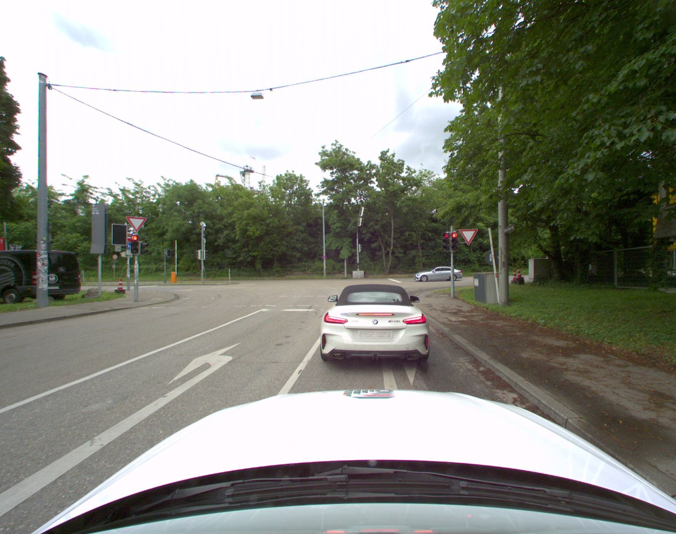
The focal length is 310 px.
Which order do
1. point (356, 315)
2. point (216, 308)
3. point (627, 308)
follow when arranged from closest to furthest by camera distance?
1. point (356, 315)
2. point (627, 308)
3. point (216, 308)

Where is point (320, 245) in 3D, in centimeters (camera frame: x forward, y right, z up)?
(4326, -230, 288)

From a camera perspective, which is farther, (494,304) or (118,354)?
(494,304)

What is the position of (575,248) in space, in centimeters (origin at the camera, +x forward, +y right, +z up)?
(1607, 1327, 101)

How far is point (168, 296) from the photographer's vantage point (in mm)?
18998

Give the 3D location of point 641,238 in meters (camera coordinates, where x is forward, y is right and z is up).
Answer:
(17.35, 18.62, 1.75)

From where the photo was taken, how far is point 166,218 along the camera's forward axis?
43307 millimetres

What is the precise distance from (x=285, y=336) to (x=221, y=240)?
35782 millimetres

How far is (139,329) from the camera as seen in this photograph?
8915 millimetres

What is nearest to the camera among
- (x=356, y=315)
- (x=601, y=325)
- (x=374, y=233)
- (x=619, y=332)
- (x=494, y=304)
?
(x=356, y=315)

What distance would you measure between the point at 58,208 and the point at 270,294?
46167 mm

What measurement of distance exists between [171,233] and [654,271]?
44.2 meters

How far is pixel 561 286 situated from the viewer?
611 inches

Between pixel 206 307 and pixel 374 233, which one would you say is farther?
pixel 374 233

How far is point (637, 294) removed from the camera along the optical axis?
9.89 metres

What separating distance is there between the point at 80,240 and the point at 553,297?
57.9 metres

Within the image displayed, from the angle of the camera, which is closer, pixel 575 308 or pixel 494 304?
pixel 575 308

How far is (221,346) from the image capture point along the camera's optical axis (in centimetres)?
653

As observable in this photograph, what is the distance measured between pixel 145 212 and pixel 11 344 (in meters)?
45.5

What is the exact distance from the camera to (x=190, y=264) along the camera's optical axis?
143ft

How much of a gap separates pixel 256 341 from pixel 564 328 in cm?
688

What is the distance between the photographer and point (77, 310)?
1255cm

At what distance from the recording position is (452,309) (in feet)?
35.8
